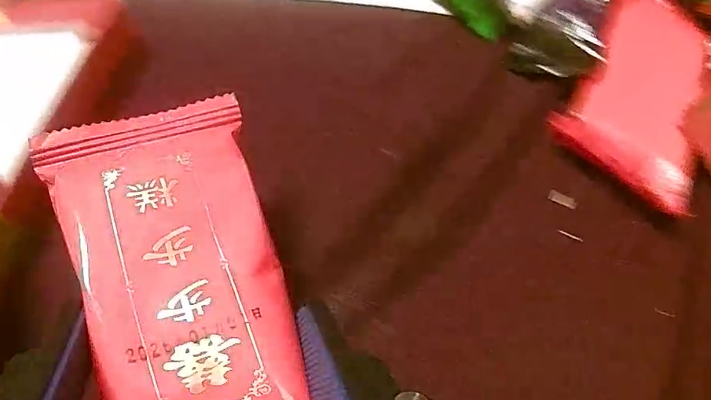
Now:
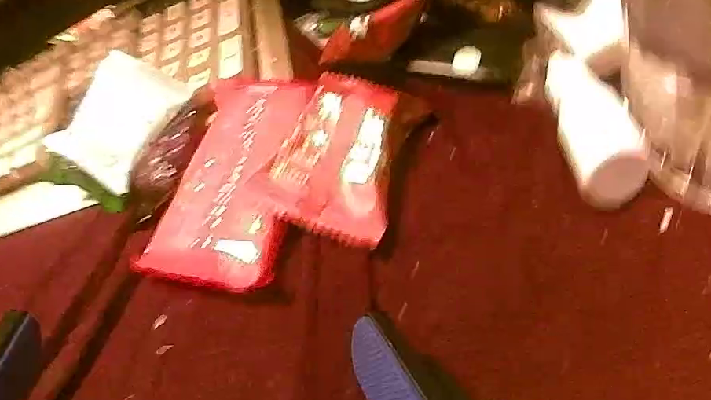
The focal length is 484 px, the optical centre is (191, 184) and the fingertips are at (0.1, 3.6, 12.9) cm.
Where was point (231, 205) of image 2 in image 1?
[661, 118]
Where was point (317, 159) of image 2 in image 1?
out of view
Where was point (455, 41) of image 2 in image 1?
out of view
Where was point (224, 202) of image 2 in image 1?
[652, 109]
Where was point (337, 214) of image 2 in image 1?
out of view
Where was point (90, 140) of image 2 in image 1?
out of view
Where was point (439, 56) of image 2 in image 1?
out of view
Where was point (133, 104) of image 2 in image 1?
out of view
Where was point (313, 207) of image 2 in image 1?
out of view
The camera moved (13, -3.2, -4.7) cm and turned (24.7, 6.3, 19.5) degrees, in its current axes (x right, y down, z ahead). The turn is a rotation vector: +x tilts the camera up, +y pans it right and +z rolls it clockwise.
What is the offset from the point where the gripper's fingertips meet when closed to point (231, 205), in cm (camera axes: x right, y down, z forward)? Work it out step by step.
Match in image 1: (661, 118)
Lens distortion: too large to triangulate
Estimated depth: about 18.4 cm
Right of the camera = (x - centre x) * depth / focal length = (231 - 191) * 18.4 / 484 = 1.5 cm
Down from the camera = (y - centre y) * depth / focal length = (205 - 184) * 18.4 / 484 = 0.8 cm
From the fingertips = (right, down, depth) - fingertips = (1.5, 0.8, 18.4) - (0.1, 3.6, 12.9) = (1.4, -2.8, 5.5) cm
Between the fingers? no
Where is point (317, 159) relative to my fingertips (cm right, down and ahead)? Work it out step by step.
Match in image 1: out of view, so can't triangulate
Estimated depth: about 17.3 cm
Right of the camera = (x - centre x) * depth / focal length = (317 - 191) * 17.3 / 484 = 4.5 cm
Down from the camera = (y - centre y) * depth / focal length = (159 - 184) * 17.3 / 484 = -0.9 cm
From the fingertips = (right, down, depth) - fingertips = (4.5, -0.9, 17.3) - (0.1, 3.6, 12.9) = (4.4, -4.5, 4.4) cm
Between the fingers? no
